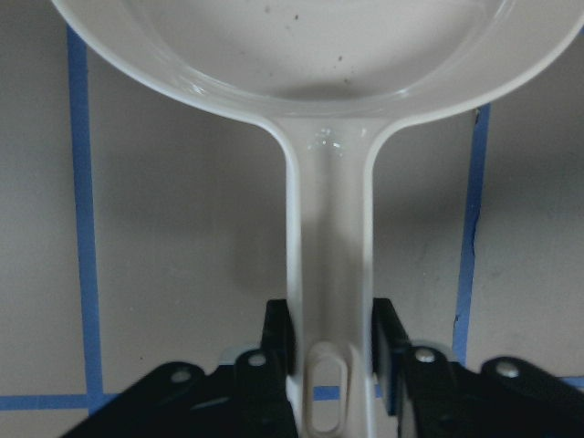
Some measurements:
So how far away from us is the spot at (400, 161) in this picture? Approximately 0.265 metres.
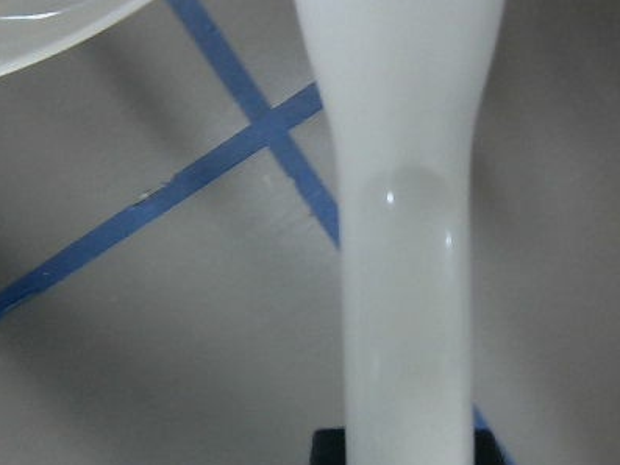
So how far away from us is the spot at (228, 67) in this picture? Approximately 0.261 metres.
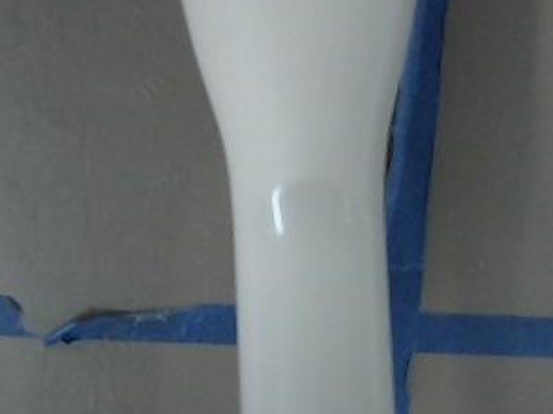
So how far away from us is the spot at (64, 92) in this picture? Approximately 0.181 metres.
